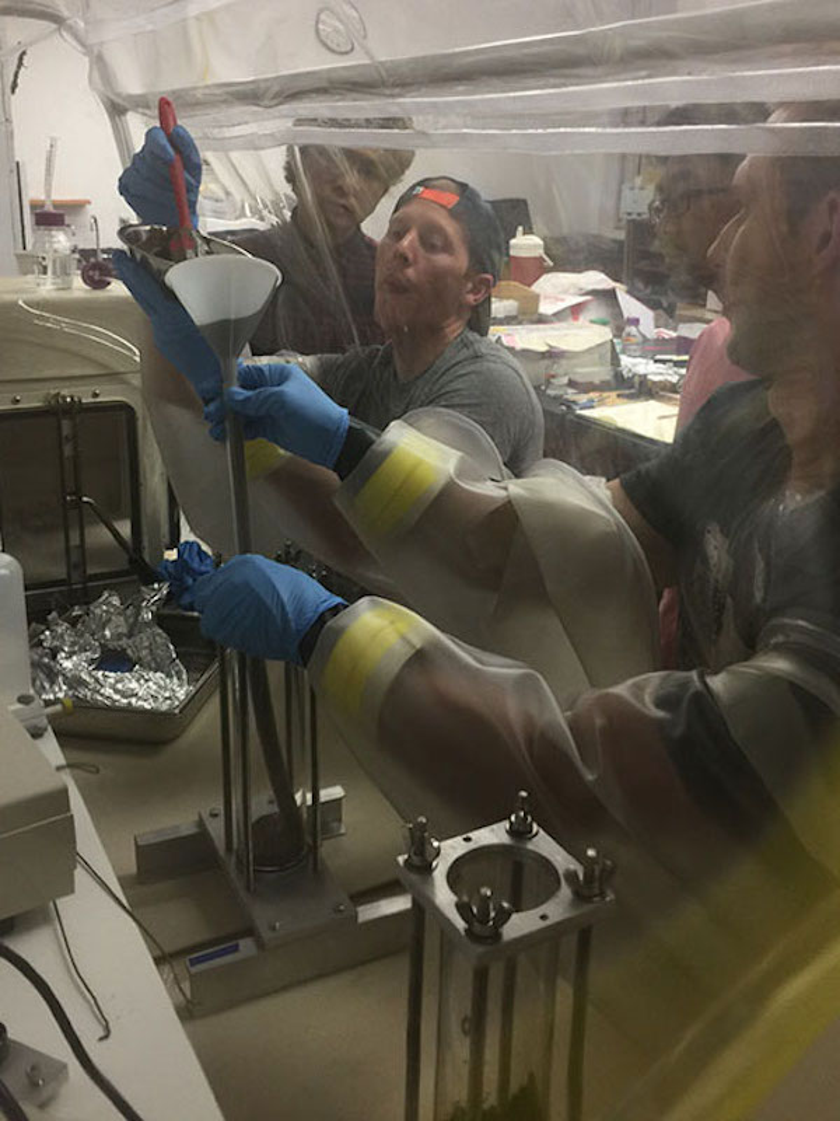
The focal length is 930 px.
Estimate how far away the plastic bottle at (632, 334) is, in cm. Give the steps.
Edges: (638, 316), (628, 356)
Physical span ≈ 3.4 cm
Span in the image = √((638 - 628)² + (356 - 316)²) = 41 px
Distance from the camera = focal length · physical span / span in the image = 930 · 3.4 / 41 = 77.1 cm
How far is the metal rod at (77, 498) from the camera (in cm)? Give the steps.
Edges: (76, 401), (83, 595)
Physical span ≈ 35.9 cm
Span in the image = √((83 - 76)² + (595 - 401)²) = 194 px
Distance from the camera = focal length · physical span / span in the image = 930 · 35.9 / 194 = 172.1 cm
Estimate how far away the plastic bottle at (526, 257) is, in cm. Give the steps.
Edges: (521, 227), (522, 285)
Physical span ≈ 5.6 cm
Span in the image = √((522 - 521)² + (285 - 227)²) = 58 px
Distance from the camera = focal length · physical span / span in the image = 930 · 5.6 / 58 = 89.8 cm
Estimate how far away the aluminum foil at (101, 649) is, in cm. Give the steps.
Edges: (31, 667), (185, 667)
Physical span ≈ 26.2 cm
Span in the image = 185 - 31 = 154 px
Distance from the camera = focal length · physical span / span in the image = 930 · 26.2 / 154 = 158.2 cm
